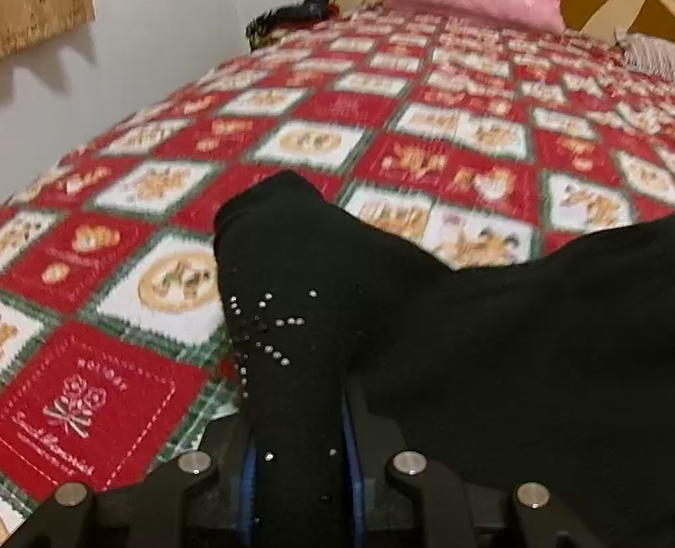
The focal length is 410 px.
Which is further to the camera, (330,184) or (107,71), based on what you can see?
(107,71)

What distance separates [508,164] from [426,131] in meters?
0.089

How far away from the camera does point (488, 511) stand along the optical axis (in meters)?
0.066

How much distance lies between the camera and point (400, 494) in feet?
0.234

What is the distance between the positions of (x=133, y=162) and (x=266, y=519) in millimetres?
350

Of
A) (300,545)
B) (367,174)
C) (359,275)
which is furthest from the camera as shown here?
(367,174)

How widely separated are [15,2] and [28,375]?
108.0 centimetres

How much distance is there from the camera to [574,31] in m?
1.169

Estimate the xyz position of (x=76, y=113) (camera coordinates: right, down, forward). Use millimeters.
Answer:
(-800, -508, 1017)

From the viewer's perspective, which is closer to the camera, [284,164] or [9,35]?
[284,164]

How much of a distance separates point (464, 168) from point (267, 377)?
0.279m

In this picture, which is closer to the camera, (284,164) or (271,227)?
(271,227)

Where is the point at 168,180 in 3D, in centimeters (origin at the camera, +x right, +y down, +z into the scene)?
(-13.6, -7.7, 30.8)

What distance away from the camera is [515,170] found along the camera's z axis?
0.322 metres

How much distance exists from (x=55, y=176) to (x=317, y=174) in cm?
28.1

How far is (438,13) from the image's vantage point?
3.377ft

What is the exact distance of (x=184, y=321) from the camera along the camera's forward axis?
0.656 feet

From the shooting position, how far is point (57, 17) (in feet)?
2.473

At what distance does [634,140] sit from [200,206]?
0.507 meters

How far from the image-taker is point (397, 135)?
367 mm

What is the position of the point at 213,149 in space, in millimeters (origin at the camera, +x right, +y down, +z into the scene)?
(-110, -113, 346)

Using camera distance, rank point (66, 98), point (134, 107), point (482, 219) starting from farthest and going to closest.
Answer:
point (134, 107) > point (66, 98) > point (482, 219)

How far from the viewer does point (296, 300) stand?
0.115 metres
